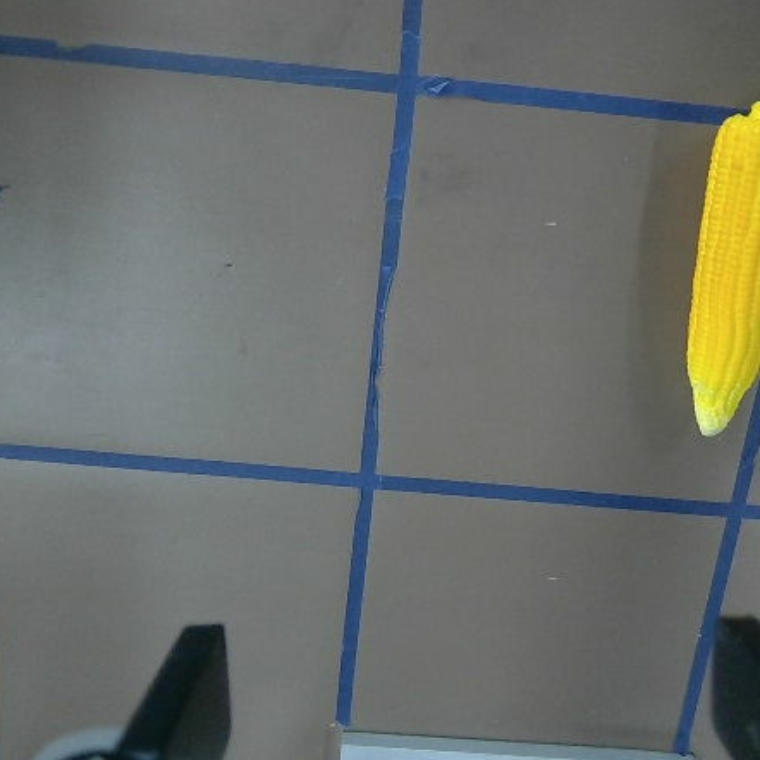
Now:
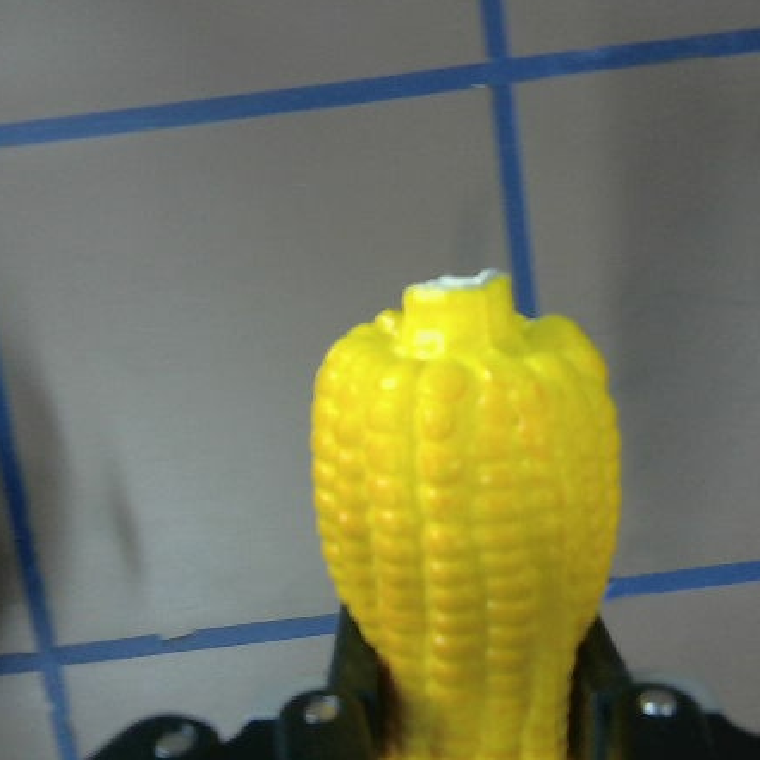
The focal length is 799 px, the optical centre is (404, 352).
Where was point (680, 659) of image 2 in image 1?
[490, 168]
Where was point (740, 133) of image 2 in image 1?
out of view
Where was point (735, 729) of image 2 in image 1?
on the gripper
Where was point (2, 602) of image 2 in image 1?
out of view
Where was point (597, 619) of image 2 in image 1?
on the gripper
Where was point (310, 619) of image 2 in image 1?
[189, 57]
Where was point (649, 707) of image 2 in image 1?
on the gripper
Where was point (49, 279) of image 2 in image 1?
out of view
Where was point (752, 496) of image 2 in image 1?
[580, 33]
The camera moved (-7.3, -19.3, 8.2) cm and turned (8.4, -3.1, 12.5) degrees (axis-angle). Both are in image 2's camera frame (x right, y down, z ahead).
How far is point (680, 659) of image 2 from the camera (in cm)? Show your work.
Same point in image 1: (490, 168)
Lens distortion: small
Without the rotation = (490, 168) rotated by (-8.4, 3.1, -12.5) degrees = (502, 268)
Shift in y = 268 - 659 = -391 px
Pixels from centre = 268 - 352 = -84 px
Depth = (focal length * move down - pixels from centre * move ahead) / shift = (799 * (-19.3) - (-84) * 8.2) / (-391) = (-15420.7 - (-688.8)) / (-391) = -14731.9 / (-391) = 37.7 cm
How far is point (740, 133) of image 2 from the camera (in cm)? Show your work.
Same point in image 1: out of view, so can't triangulate
Estimated depth ~ 34.4 cm
